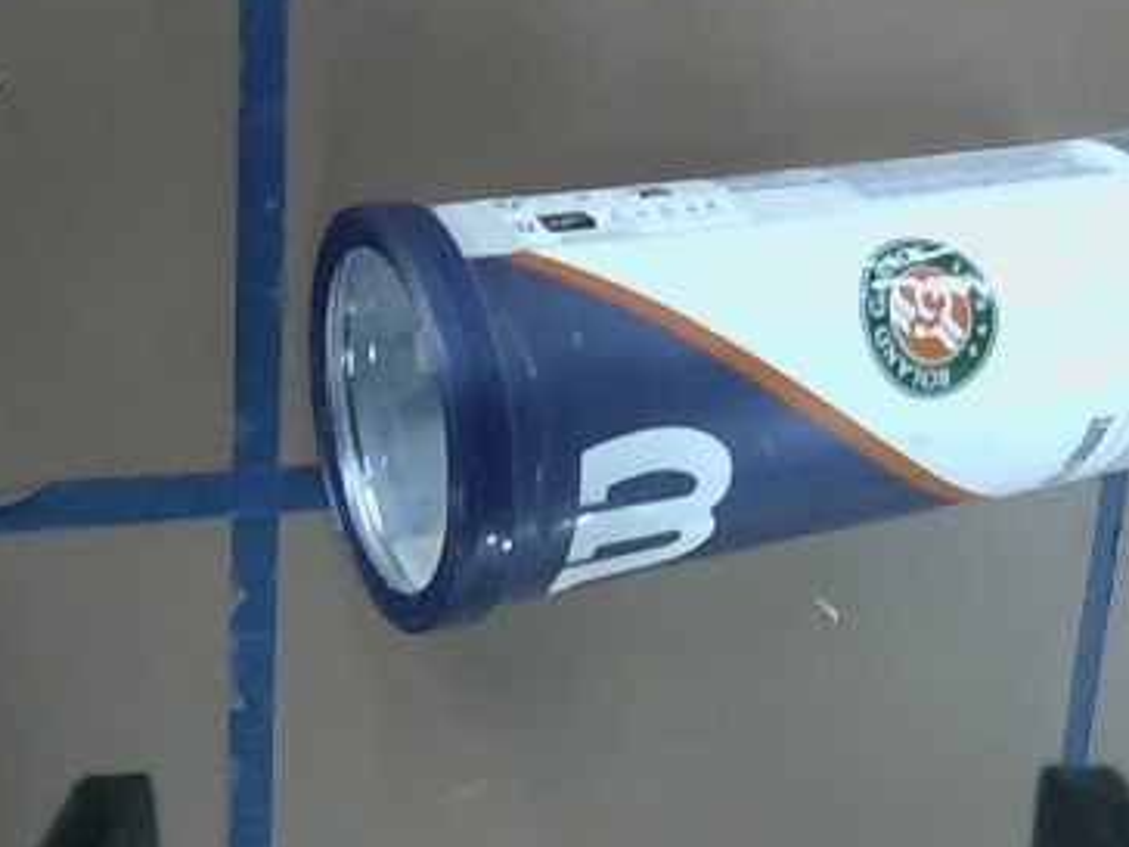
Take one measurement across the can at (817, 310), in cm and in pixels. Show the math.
Physical span ≈ 6.7 cm
Opposite edges: (804, 171), (839, 527)
Span in the image = √((839 - 804)² + (527 - 171)²) = 358 px
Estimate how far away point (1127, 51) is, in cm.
36.1
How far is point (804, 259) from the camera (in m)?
0.26
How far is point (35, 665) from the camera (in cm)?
28.3
